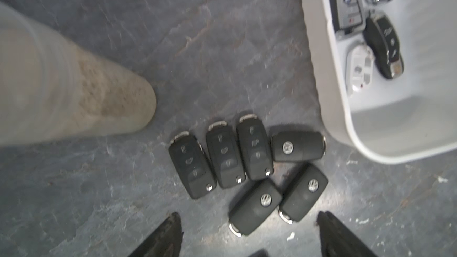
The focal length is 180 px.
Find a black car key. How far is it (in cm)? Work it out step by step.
Pixel: (193, 168)
Endpoints: (178, 134), (204, 195)
Span in pixels = √((204 − 178)² + (195 − 134)²) = 66 px
Actual span ≈ 6.8 cm
Distance = focal length × actual span ÷ span in pixels = 180 × 6.8 ÷ 66 = 18.5 cm
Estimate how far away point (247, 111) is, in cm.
21.4
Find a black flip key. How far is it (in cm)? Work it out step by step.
Pixel: (296, 145)
Endpoints: (271, 146), (325, 146)
Span in pixels = 325 − 271 = 54 px
Actual span ≈ 6.5 cm
Distance = focal length × actual span ÷ span in pixels = 180 × 6.5 ÷ 54 = 21.7 cm
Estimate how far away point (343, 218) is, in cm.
22.5
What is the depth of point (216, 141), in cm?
19.3
